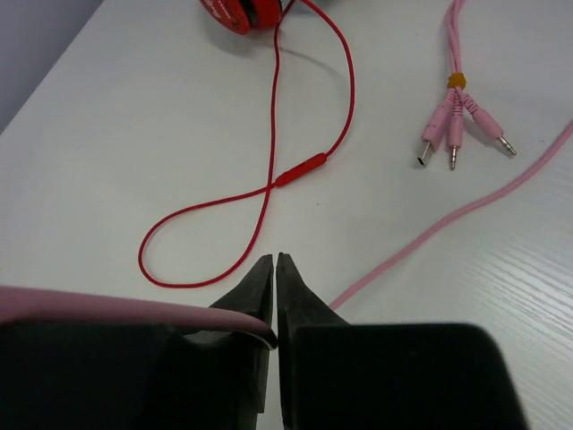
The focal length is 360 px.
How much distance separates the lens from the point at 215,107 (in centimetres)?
32.1

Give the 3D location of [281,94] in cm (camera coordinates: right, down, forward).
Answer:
(-0.6, -10.3, 29.5)

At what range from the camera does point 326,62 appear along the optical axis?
0.946 ft

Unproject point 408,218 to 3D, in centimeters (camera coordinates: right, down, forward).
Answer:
(7.5, 0.0, 22.0)

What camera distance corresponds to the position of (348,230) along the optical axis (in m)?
0.233

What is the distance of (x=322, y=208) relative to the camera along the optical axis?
0.245m

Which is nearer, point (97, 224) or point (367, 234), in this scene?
point (367, 234)

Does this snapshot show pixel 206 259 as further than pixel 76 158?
No

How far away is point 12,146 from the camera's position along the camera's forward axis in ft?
1.435

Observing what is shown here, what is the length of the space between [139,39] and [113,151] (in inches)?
5.88

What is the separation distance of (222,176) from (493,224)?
19.7cm

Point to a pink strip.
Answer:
(107, 309)

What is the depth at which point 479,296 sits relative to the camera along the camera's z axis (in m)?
0.191

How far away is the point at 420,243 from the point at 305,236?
74mm

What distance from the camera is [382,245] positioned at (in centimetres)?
22.1

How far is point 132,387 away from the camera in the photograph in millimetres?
30

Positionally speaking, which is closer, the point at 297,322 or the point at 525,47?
the point at 297,322

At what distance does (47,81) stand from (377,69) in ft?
1.422
